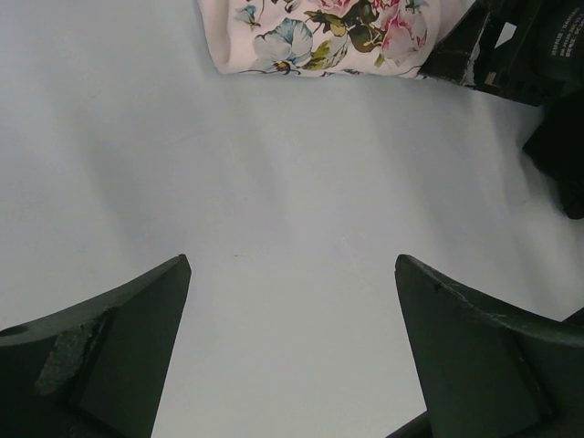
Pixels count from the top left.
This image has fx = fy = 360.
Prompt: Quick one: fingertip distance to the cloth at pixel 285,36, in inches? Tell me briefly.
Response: Around 8.2 in to the cloth at pixel 285,36.

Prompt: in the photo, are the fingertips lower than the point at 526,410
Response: No.

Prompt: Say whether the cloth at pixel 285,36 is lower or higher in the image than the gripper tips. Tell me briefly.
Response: The cloth at pixel 285,36 is higher in the image.

